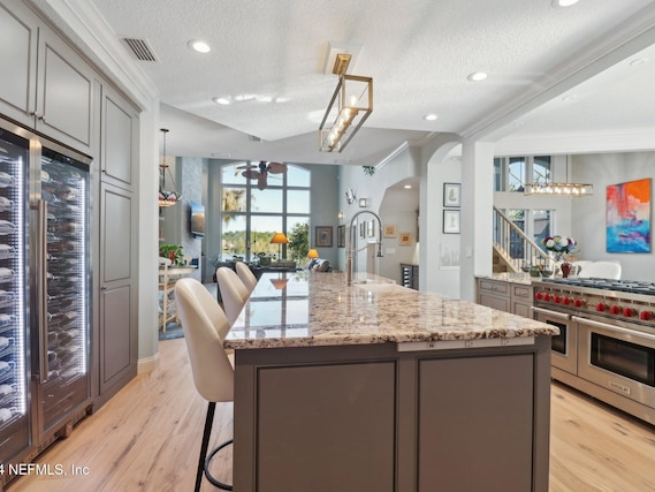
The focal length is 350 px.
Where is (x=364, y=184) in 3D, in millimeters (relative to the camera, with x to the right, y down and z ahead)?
(980, -1617, 9344)

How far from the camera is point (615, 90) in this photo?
3212 mm

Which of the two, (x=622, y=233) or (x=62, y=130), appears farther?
(x=622, y=233)

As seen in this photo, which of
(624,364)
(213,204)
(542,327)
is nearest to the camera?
(542,327)

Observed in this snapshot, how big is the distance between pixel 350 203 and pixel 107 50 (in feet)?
28.4

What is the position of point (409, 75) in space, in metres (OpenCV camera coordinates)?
(0.64, -1.33, 2.75)

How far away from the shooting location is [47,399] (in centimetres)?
192

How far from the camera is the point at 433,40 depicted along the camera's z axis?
2.28 meters

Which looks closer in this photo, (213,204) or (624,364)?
(624,364)

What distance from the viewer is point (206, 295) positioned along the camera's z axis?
1.66m

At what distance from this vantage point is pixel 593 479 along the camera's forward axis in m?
1.74

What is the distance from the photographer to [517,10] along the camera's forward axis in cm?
198

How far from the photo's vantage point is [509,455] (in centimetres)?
124

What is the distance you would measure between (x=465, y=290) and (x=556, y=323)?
1253 millimetres

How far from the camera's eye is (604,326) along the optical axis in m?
2.50

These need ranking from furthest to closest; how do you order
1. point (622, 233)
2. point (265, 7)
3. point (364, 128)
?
point (622, 233) → point (364, 128) → point (265, 7)

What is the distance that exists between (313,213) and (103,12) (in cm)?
1124

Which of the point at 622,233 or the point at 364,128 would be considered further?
the point at 622,233

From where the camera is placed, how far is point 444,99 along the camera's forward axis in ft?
10.5

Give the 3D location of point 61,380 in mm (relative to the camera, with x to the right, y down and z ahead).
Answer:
(-1537, 779, 2052)

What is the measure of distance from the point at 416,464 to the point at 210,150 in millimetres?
5682

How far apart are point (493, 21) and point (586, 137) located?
10.9 feet

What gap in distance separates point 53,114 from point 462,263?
13.2ft
